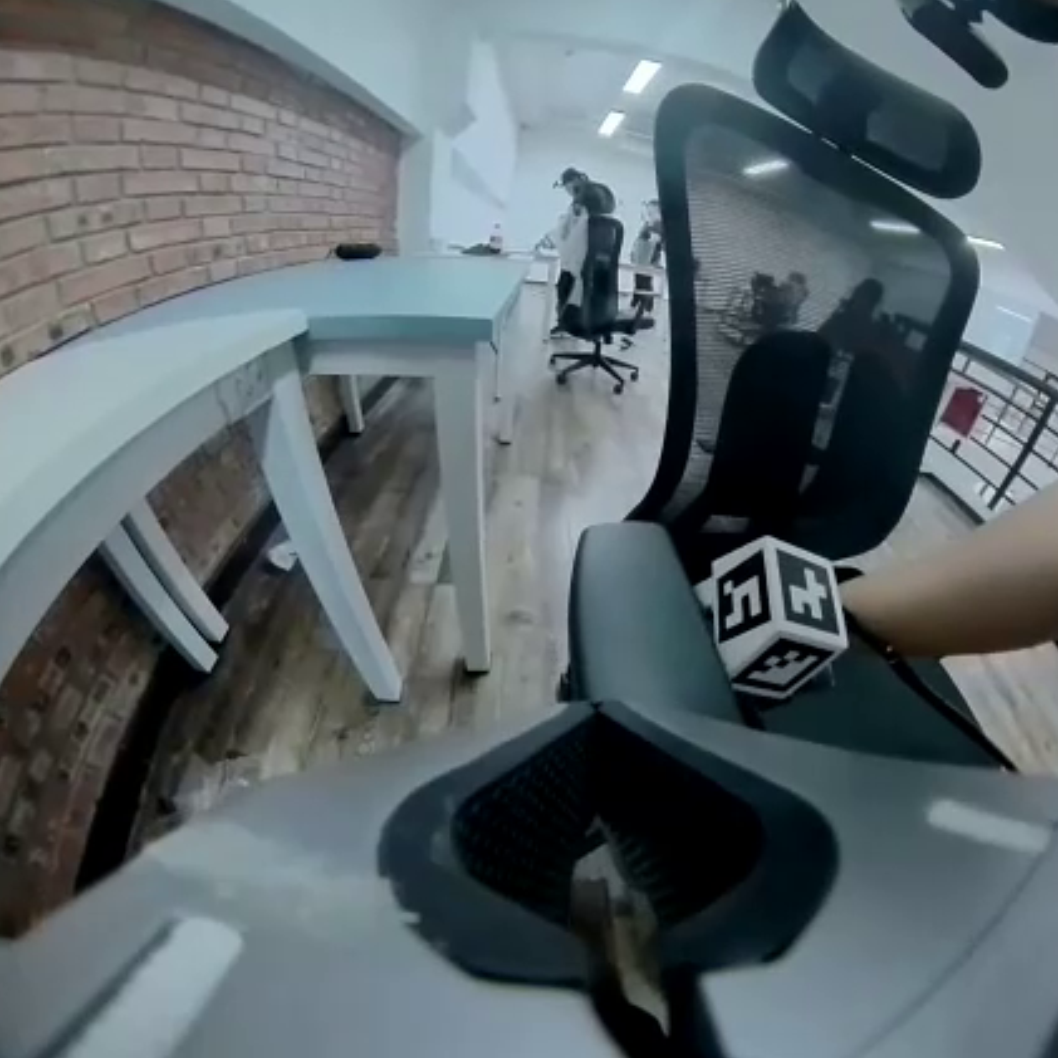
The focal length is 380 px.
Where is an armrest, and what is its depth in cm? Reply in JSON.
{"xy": [639, 637], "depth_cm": 20.9}
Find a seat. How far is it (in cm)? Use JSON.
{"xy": [596, 320], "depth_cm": 207.8}
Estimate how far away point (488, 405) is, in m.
1.968
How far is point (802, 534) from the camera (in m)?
0.508
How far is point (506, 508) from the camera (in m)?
1.316
